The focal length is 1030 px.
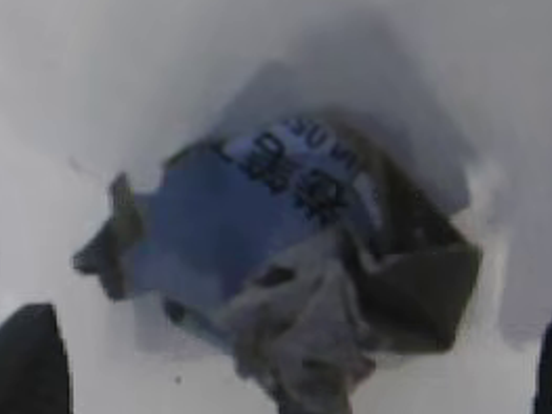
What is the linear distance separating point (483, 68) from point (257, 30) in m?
0.026

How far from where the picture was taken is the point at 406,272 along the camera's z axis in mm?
109

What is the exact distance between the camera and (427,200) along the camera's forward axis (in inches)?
4.70

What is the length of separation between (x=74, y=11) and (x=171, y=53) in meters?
0.012

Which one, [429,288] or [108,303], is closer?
[429,288]

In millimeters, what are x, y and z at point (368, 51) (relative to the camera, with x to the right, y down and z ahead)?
(11, -18, 116)

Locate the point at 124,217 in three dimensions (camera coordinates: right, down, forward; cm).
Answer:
(-1.7, 0.1, 11.9)

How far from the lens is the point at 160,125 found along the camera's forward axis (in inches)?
4.81

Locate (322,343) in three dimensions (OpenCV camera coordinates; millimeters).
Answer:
(5, 14, 105)

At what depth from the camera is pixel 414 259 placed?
0.362ft

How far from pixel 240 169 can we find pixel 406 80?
2.2cm

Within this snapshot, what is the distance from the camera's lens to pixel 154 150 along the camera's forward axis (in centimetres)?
12.4

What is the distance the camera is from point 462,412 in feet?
0.452

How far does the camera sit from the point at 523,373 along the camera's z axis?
0.134 metres

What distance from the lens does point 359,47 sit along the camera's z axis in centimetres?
11.6

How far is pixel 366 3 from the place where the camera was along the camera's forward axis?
0.373 feet

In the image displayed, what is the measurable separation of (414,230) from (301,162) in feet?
0.048

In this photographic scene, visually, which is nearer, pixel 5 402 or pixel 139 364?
pixel 5 402

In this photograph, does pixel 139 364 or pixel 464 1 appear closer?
pixel 464 1
